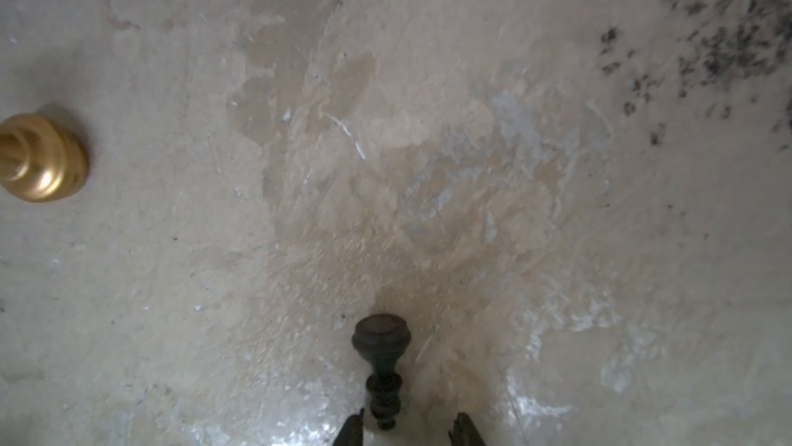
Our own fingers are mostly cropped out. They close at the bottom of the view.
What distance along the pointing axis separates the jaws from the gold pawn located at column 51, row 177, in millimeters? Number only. 30
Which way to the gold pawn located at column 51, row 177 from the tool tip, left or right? left
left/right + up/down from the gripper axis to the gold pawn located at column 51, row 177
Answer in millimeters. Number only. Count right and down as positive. -110, -68
